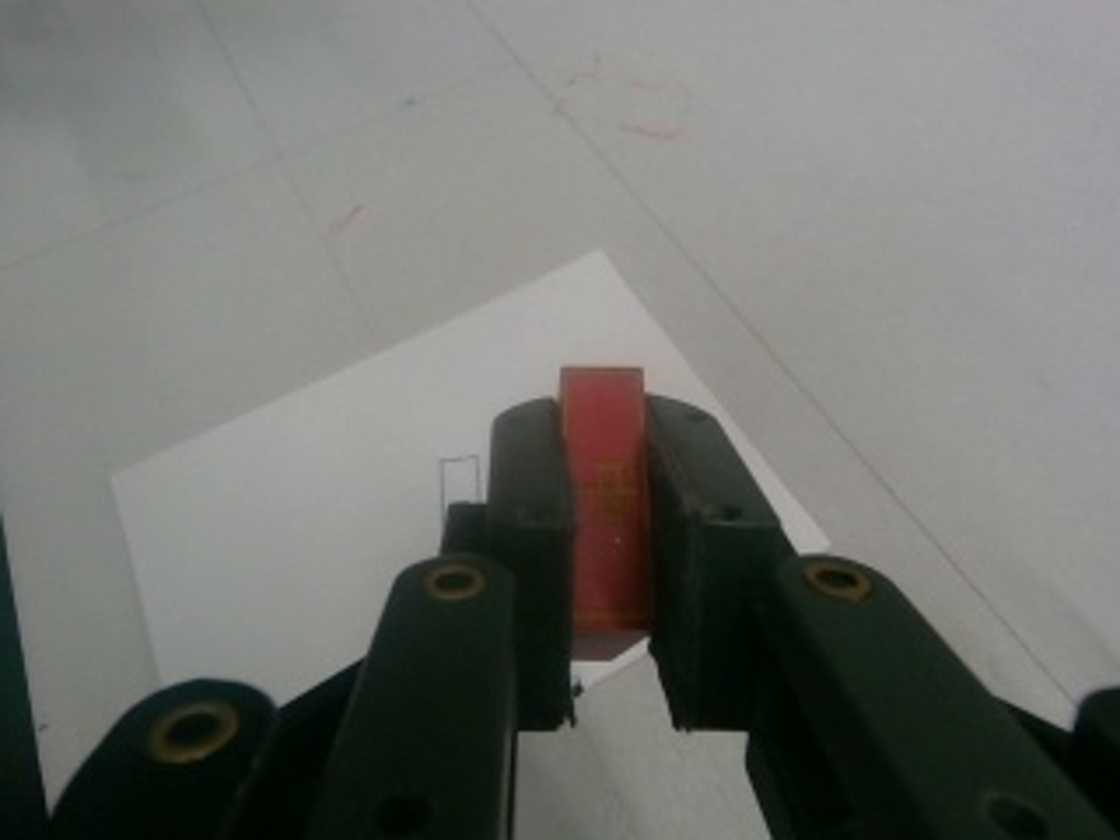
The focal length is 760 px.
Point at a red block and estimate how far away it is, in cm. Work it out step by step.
Pixel: (600, 393)
Endpoints: (600, 367), (613, 657)
Size in pixels = √((613 - 600)² + (657 - 367)²) = 290 px
Real size ≈ 4.0 cm
Distance = focal length · real size / size in pixels = 760 · 4.0 / 290 = 10.5 cm
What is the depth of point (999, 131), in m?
0.24
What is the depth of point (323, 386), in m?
0.21
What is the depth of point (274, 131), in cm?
26.3
